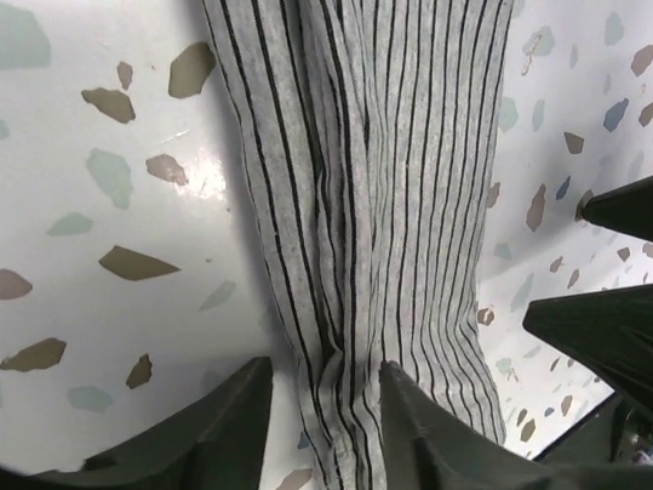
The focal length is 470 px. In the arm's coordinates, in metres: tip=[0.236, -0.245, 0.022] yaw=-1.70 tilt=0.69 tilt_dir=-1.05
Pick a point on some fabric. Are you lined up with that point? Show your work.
Fabric: pixel (365, 97)
Where the gripper would land if lowered vertically: (324, 368)
Offset right in the picture ≈ 0.014 m
Offset up in the picture ≈ 0.078 m
Picture right, in the arm's axes = (cos(yaw), sin(yaw)) = (cos(-1.70), sin(-1.70)) = (-0.129, -0.992)
Picture up, in the arm's axes = (-sin(yaw), cos(yaw)) = (0.992, -0.129)
Move = offset right · picture right + offset up · picture up = 0.014 · (-0.129, -0.992) + 0.078 · (0.992, -0.129) = (0.076, -0.024) m
Target = tip + move = (0.236, -0.245) + (0.076, -0.024) = (0.312, -0.269) m
Length of the move = √(0.076² + (-0.024)²) = 0.080 m
Lined up (within 0.02 m)? 0.080 ≥ 0.02, so no
